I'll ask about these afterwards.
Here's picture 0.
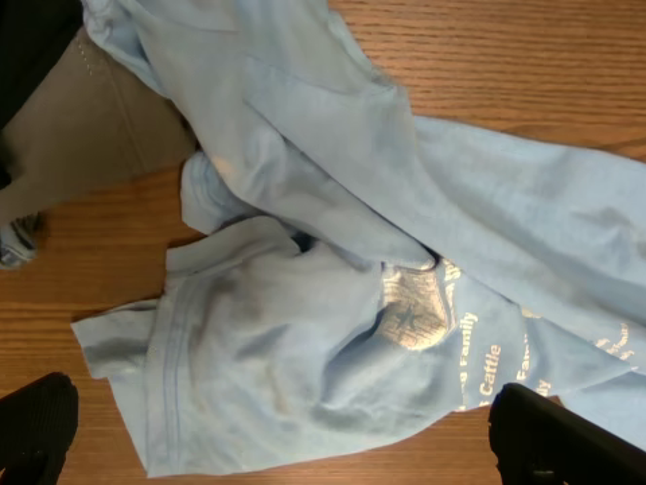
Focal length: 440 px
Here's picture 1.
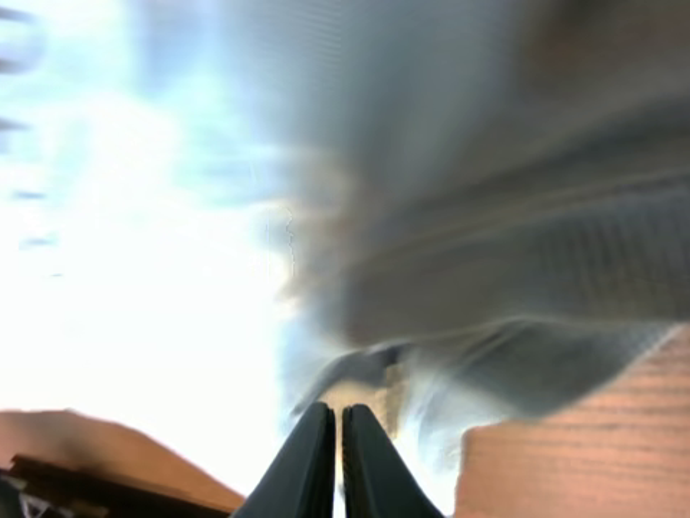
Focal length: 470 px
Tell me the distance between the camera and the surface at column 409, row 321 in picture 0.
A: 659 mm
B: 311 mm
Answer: B
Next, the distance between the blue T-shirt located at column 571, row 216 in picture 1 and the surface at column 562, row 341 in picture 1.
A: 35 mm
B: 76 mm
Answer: A
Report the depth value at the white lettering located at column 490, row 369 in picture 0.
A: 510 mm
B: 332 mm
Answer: B
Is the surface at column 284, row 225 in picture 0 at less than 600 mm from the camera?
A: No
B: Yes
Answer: B
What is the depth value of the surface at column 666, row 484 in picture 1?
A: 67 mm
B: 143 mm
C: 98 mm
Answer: B
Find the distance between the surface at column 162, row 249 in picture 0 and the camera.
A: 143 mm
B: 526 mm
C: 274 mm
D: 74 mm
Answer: C
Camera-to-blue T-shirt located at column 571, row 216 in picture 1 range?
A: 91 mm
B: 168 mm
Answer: A
